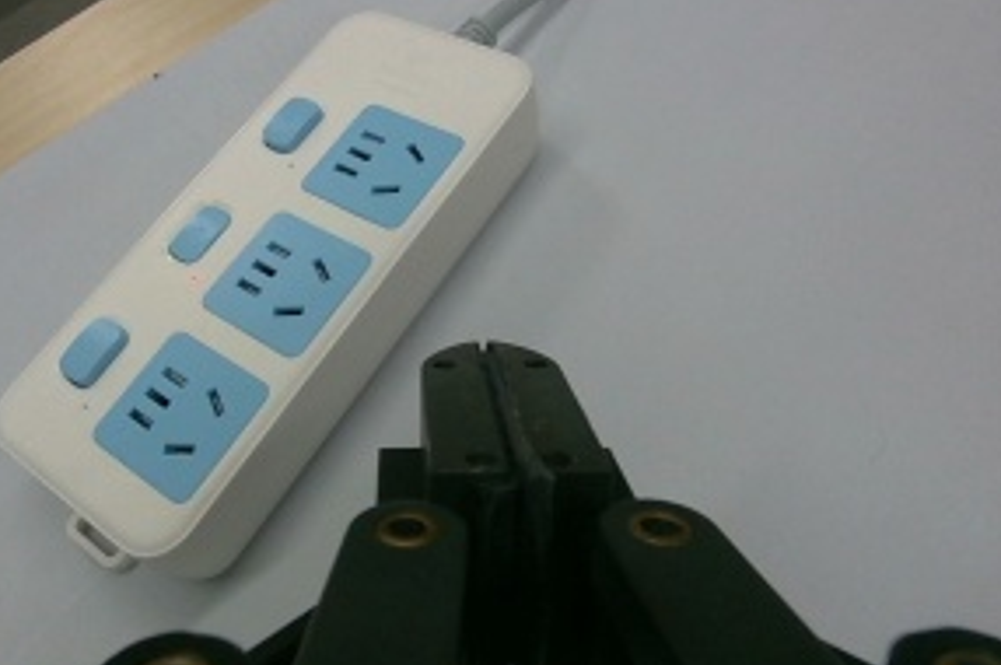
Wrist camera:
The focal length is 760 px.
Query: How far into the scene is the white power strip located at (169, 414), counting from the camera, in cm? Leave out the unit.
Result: 18.2
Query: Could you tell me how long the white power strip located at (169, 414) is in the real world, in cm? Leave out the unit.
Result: 17.5
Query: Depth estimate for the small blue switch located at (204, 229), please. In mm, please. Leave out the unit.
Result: 207
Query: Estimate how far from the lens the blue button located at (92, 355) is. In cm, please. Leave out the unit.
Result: 19.2
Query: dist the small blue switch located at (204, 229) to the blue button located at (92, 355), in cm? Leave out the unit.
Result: 4.5
